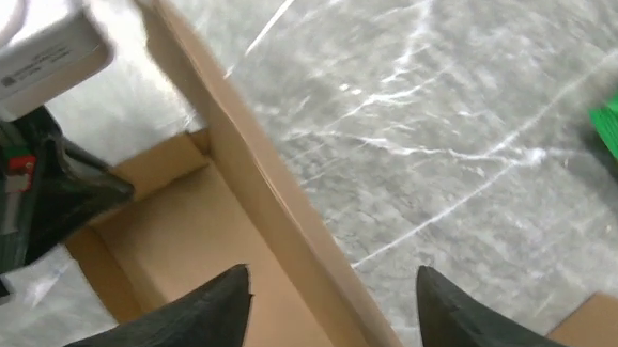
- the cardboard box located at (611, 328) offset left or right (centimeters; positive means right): 22
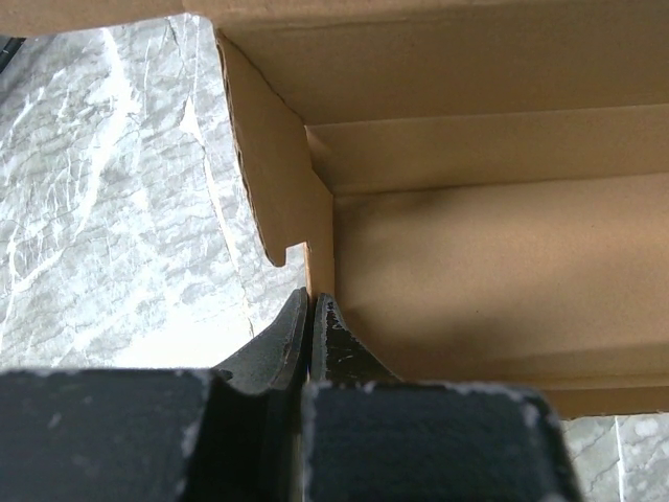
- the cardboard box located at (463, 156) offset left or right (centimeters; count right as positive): 6
